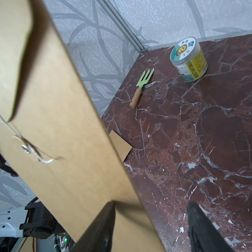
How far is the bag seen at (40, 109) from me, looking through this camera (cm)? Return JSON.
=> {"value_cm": 8.8}
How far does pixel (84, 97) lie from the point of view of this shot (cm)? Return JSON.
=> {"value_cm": 6.7}
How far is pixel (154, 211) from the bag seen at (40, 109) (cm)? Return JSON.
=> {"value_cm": 34.0}
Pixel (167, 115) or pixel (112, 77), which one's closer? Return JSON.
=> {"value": "pixel (167, 115)"}
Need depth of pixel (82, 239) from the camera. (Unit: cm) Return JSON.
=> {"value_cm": 6.8}
